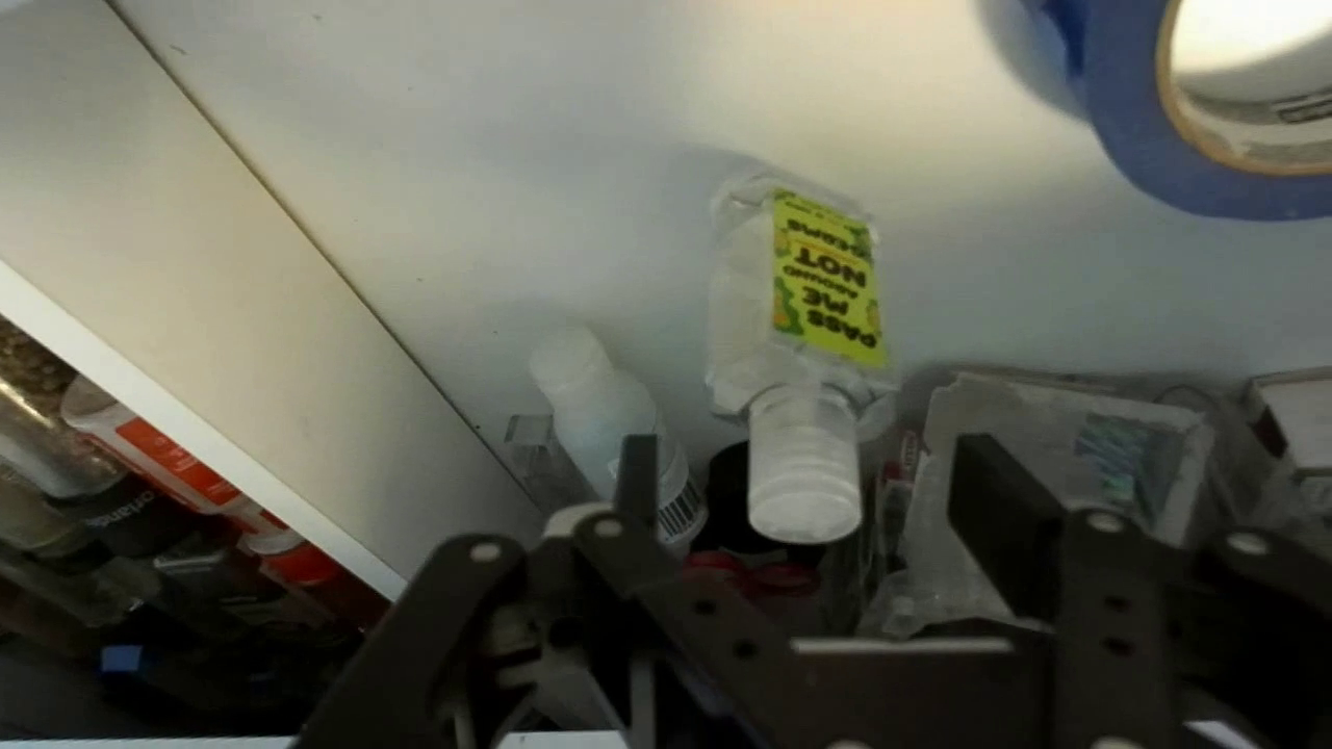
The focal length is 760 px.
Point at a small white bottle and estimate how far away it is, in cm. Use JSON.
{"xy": [598, 398], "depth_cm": 25.5}
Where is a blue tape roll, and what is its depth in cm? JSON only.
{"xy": [1200, 178], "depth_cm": 17.0}
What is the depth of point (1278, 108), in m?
0.180
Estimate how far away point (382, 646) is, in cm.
9.5
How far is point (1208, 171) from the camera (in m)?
0.168
